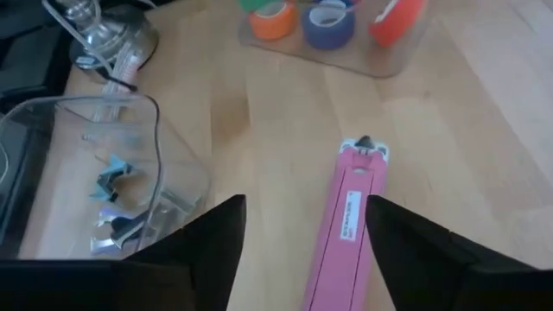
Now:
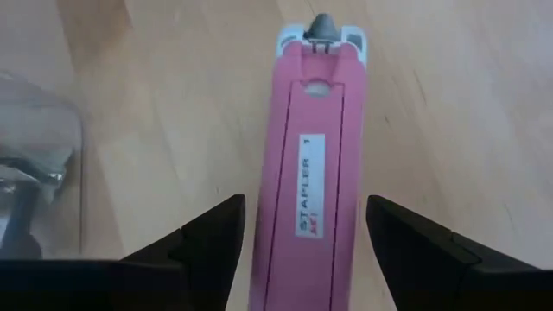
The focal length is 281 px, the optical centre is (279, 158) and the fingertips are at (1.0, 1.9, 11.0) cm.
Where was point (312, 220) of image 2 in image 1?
[350, 231]
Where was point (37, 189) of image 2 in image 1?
[177, 214]
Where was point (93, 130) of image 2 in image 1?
[216, 185]
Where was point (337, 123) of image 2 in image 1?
[368, 188]
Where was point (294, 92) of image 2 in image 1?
[347, 170]
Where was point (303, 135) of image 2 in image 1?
[349, 190]
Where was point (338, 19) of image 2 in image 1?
[376, 139]
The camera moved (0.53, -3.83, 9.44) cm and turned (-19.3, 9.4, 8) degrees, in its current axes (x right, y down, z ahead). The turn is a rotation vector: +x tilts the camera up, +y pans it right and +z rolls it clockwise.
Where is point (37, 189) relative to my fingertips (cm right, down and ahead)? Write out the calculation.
Same point in image 1: (177, 214)
Lens distortion: small
With the camera's turn undone = (177, 214) rotated by (19.3, -9.4, -8) degrees = (126, 137)
Shift in x = 126 - 37 = 89 px
Pixels from centre = 126 - 279 = -153 px
Depth = (focal length · move right - pixels from centre · move ahead) / shift = (281 · 0.53 - (-153) · 9.44) / 89 = (148.93 - (-1444.32)) / 89 = 1593.25 / 89 = 17.9 cm
Right of the camera ≈ -15.6 cm
Down from the camera ≈ 2.0 cm
From the fingertips = (right, down, depth) - fingertips = (-15.6, 2.0, 17.9) - (1.0, 1.9, 11.0) = (-16.6, 0.1, 6.9) cm
Would closing now pinch that exact spot? no
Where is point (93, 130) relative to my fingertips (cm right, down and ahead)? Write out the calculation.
Same point in image 1: (216, 185)
Lens distortion: small
With the camera's turn undone = (216, 185) rotated by (19.3, -9.4, -8) degrees = (161, 101)
Shift in x = 161 - 93 = 68 px
Pixels from centre = 161 - 279 = -118 px
Depth = (focal length · move right - pixels from centre · move ahead) / shift = (281 · 0.53 - (-118) · 9.44) / 68 = (148.93 - (-1113.92)) / 68 = 1262.85 / 68 = 18.6 cm
Right of the camera ≈ -12.5 cm
Down from the camera ≈ -1.8 cm
From the fingertips = (right, down, depth) - fingertips = (-12.5, -1.8, 18.6) - (1.0, 1.9, 11.0) = (-13.5, -3.7, 7.6) cm
Would closing now pinch that exact spot? no
